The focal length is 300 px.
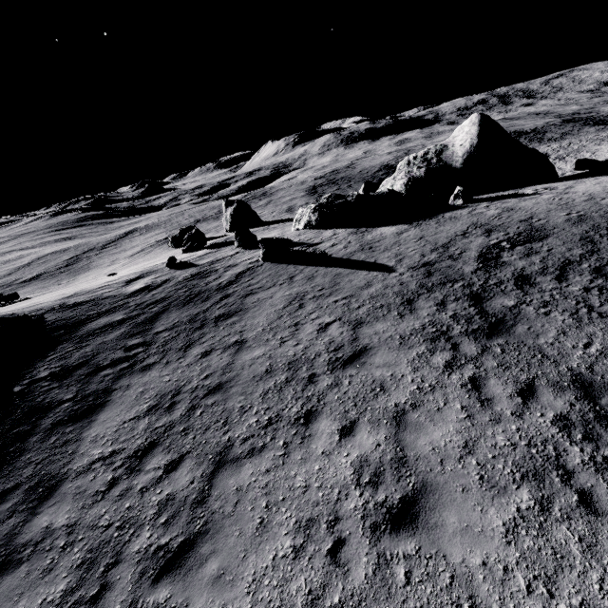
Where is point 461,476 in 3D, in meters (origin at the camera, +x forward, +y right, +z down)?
(5.62, 2.91, 3.19)

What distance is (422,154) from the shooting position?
2897 cm

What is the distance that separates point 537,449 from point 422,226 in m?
14.1

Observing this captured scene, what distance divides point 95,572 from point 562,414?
31.0ft

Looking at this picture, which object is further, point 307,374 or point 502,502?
point 307,374

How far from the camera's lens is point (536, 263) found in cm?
1145

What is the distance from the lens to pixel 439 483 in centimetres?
561

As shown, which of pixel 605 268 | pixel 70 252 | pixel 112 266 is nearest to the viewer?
pixel 605 268

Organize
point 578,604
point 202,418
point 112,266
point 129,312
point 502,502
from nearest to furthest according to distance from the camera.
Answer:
point 578,604
point 502,502
point 202,418
point 129,312
point 112,266

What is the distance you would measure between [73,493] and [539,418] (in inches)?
407

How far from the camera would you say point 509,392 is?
22.7 feet

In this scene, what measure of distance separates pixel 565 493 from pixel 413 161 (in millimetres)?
30163

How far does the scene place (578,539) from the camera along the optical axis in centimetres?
453

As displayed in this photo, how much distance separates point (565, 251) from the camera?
11.8 m

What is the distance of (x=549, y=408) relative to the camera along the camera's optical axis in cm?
641

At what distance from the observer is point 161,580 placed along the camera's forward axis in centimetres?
518

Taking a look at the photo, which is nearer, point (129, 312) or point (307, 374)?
point (307, 374)

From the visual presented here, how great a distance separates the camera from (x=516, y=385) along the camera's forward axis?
7.06 metres

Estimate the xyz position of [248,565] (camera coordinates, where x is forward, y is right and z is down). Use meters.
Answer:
(5.12, -0.94, 4.41)

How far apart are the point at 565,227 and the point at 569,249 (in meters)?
2.54

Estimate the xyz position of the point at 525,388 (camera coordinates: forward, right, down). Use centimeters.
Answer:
(694, 507, 192)

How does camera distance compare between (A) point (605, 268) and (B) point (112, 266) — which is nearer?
(A) point (605, 268)

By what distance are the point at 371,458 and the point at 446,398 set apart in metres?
2.33
